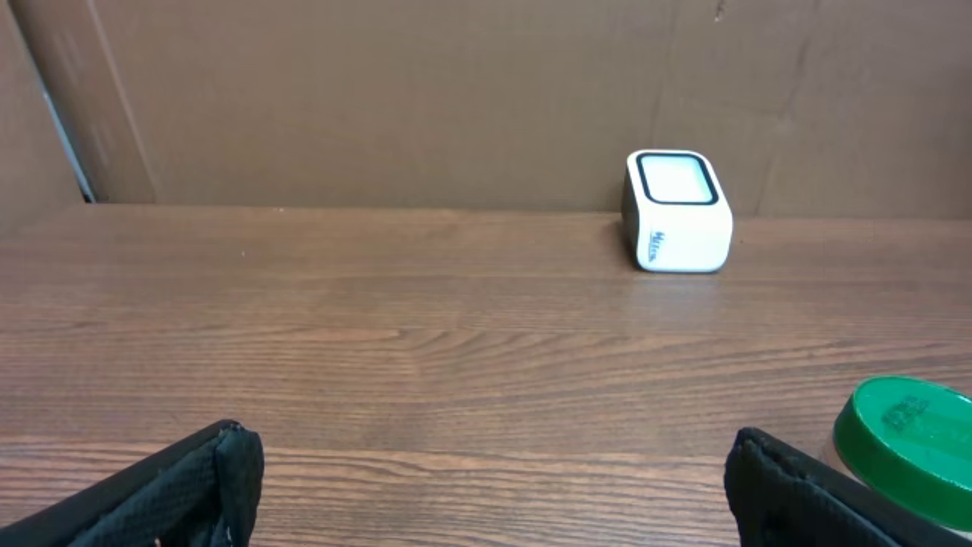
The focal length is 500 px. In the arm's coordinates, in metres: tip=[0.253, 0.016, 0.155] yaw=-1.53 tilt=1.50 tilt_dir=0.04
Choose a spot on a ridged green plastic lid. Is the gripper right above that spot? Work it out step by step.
Ridged green plastic lid: at (902, 427)
Where the gripper would land: below the picture
Offset right in the picture ≈ 0.185 m
Offset up in the picture ≈ 0.086 m
Picture right, in the arm's axes = (cos(yaw), sin(yaw)) = (cos(-1.53), sin(-1.53)) = (0.041, -0.999)
Picture up, in the arm's axes = (-sin(yaw), cos(yaw)) = (0.999, 0.041)
Move = offset right × picture right + offset up × picture up = 0.185 × (0.041, -0.999) + 0.086 × (0.999, 0.041) = (0.093, -0.181) m
Target = tip + move = (0.253, 0.016) + (0.093, -0.181) = (0.346, -0.165) m
Length of the move = √(0.093² + (-0.181)²) = 0.203 m
Lined up (within 0.02 m)? 0.203 ≥ 0.02, so no
